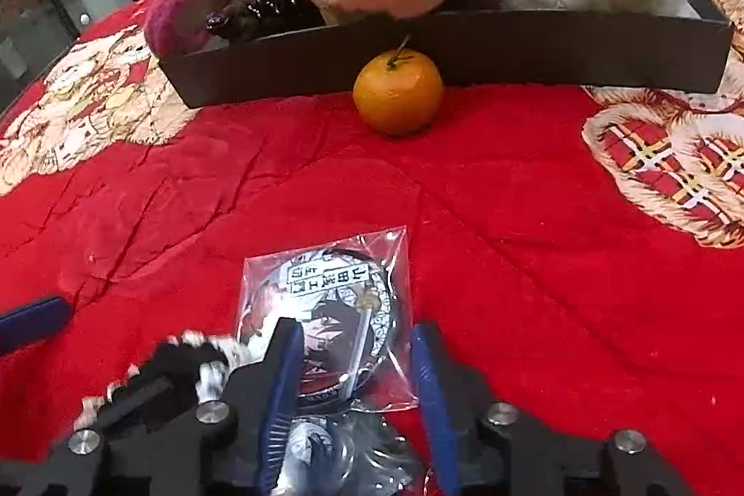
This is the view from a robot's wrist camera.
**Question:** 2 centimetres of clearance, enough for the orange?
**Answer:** nope

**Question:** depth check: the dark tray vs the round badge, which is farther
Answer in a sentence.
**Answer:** The dark tray is further.

